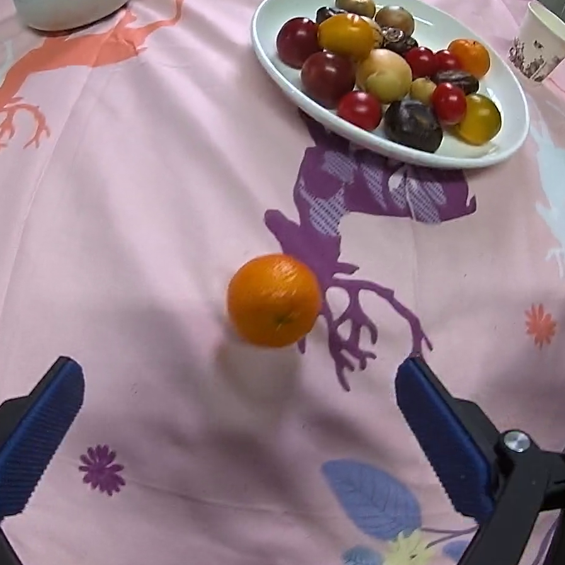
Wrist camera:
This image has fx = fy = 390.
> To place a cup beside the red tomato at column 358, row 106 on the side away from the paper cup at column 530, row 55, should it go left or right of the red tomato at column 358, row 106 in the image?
Left.
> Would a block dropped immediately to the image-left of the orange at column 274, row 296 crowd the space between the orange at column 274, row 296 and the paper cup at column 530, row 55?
No.
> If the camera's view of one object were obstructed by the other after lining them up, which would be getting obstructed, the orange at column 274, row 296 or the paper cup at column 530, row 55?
The paper cup.
